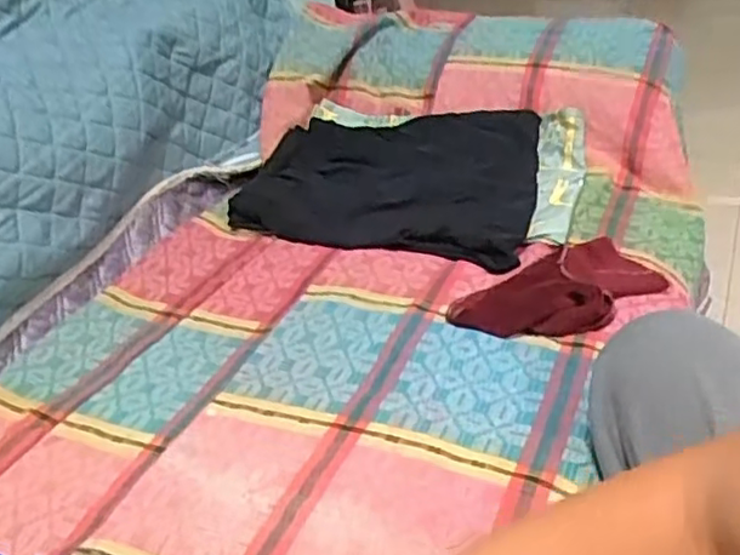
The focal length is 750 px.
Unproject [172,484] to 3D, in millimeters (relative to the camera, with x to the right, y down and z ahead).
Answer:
(-157, 165, 613)

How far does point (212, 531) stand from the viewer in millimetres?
565

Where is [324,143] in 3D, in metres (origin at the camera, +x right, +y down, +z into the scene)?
(-0.060, -0.181, 1.023)

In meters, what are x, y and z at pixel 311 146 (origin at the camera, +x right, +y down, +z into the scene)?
(-0.078, -0.177, 1.023)

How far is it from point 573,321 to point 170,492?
38.4 cm

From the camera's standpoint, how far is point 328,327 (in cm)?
75.1

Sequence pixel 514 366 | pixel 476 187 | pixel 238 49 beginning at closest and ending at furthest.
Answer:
pixel 514 366 → pixel 476 187 → pixel 238 49

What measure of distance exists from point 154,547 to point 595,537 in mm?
351

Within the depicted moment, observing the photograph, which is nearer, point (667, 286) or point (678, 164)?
point (667, 286)

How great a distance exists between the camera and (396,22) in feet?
3.83

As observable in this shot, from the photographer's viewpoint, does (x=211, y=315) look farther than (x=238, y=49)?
No

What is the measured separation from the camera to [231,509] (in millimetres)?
581

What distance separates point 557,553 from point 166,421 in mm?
429

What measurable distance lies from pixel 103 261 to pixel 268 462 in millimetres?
401

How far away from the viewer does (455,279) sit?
0.79m

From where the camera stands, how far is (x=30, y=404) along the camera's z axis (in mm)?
716

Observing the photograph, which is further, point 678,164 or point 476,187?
point 678,164

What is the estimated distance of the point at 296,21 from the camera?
3.885ft

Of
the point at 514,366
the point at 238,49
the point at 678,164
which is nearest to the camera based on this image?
the point at 514,366

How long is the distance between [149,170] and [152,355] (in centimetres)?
30.9

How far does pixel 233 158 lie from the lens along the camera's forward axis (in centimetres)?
108.0

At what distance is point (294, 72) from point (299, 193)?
0.897ft

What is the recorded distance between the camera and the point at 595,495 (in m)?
0.36
